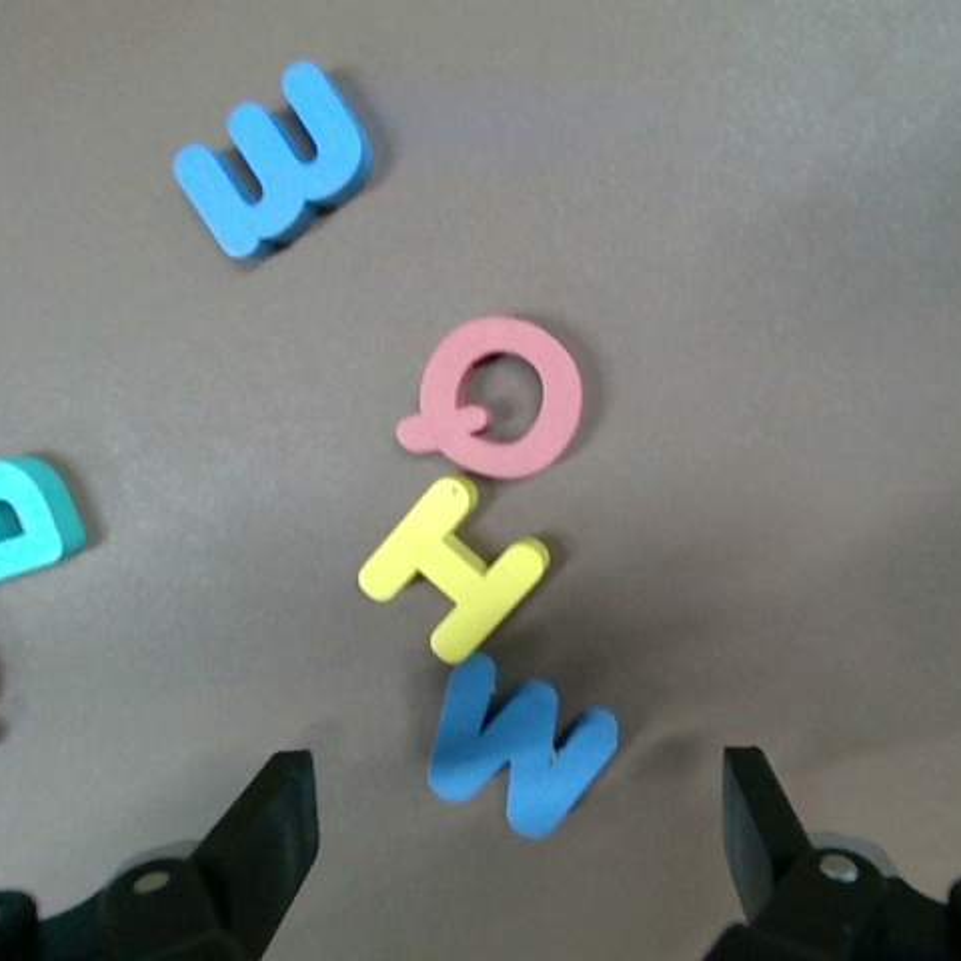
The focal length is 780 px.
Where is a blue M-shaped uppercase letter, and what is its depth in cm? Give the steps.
Pixel: (249, 229)
Edge pixels: (202, 217), (350, 111)
Size in pixels = √((350 - 202)² + (217 - 111)²) = 182 px
Physical size ≈ 3.7 cm
Depth = focal length × physical size / size in pixels = 780 × 3.7 / 182 = 15.9 cm
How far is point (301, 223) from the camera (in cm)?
15.7
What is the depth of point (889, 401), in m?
0.16
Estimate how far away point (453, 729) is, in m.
0.17
